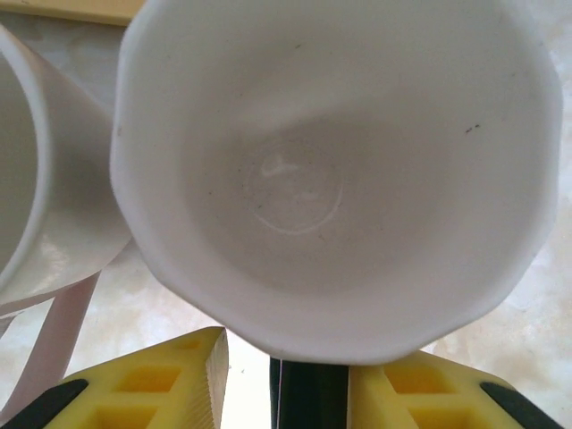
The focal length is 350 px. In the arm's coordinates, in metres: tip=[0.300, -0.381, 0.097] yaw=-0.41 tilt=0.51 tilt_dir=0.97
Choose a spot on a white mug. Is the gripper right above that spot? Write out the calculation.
White mug: at (64, 230)
Spot straight below the gripper: (283, 345)
Offset right in the picture ≈ -0.052 m
Offset up in the picture ≈ 0.031 m
Picture right, in the arm's axes = (cos(yaw), sin(yaw)) = (cos(-0.41), sin(-0.41)) = (0.917, -0.399)
Picture up, in the arm's axes = (-sin(yaw), cos(yaw)) = (0.399, 0.917)
Move = offset right × picture right + offset up × picture up = -0.052 × (0.917, -0.399) + 0.031 × (0.399, 0.917) = (-0.035, 0.049) m
Goal = tip + move = (0.300, -0.381) + (-0.035, 0.049) = (0.265, -0.332) m
Length of the move = √((-0.035)² + 0.049²) = 0.060 m
Lined up (within 0.02 m)? 0.060 ≥ 0.02, so no
